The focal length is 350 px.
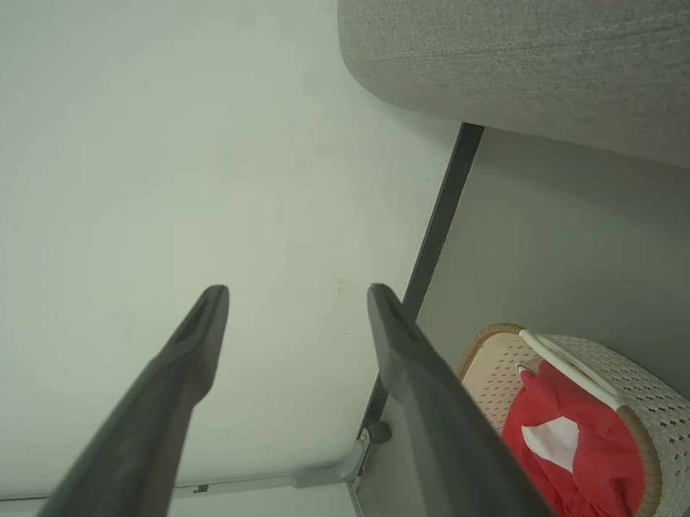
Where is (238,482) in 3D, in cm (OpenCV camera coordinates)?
(-29.5, 63.1, 91.6)

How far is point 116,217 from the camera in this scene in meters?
0.532

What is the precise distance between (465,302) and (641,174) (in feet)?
1.101

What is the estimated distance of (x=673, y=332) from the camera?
1.305 ft

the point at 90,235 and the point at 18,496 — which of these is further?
the point at 18,496

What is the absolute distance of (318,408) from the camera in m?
0.895

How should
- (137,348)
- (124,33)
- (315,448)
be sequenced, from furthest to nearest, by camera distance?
(315,448)
(137,348)
(124,33)

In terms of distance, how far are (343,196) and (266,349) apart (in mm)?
369

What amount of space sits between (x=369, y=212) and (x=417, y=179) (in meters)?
0.107

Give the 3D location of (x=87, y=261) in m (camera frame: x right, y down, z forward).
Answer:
(-0.427, 0.004, 0.546)

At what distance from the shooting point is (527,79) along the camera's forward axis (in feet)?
0.719

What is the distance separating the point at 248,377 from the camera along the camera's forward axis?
77.3 centimetres

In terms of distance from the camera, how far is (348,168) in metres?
0.626

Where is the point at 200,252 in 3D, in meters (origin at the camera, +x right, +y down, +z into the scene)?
(-0.256, -0.011, 0.606)

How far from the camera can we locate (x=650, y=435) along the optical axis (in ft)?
0.926

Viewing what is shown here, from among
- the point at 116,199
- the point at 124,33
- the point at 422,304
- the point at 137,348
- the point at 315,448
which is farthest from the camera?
the point at 315,448

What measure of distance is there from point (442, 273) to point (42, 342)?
78.3cm

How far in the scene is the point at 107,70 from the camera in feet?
1.468

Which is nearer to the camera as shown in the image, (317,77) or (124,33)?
(124,33)

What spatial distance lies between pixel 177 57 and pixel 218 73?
0.056 meters

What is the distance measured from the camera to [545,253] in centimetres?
54.5

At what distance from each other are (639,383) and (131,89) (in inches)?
27.34
